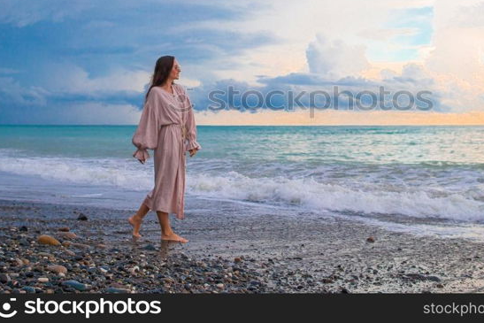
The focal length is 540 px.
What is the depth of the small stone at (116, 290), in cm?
422.9
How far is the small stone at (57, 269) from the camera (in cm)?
467.6
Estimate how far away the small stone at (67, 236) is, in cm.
686.7
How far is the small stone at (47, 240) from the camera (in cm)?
624.6
